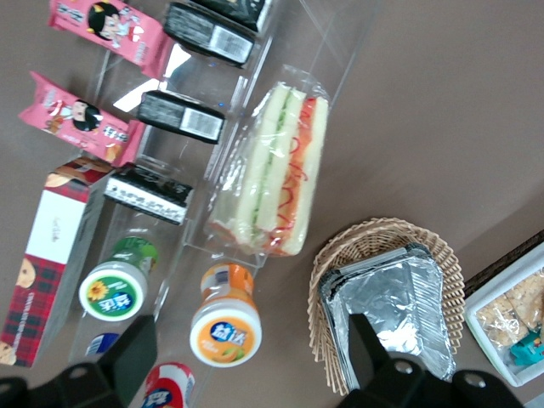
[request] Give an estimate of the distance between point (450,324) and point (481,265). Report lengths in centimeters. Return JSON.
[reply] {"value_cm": 11.6}
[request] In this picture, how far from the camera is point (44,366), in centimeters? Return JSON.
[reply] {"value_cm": 50.1}
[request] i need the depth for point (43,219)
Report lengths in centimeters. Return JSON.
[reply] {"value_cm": 32.6}
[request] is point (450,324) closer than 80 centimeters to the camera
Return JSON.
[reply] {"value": true}
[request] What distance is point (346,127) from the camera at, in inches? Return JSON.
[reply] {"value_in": 17.7}
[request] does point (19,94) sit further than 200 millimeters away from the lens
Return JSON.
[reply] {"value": true}
